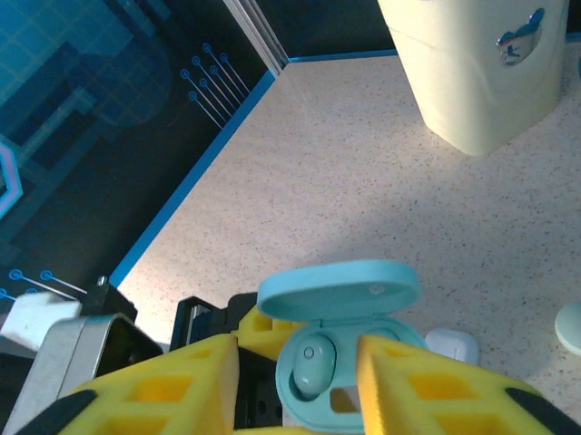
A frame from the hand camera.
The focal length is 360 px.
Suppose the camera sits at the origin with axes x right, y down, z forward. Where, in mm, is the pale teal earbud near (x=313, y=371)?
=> (8, 55, 130)
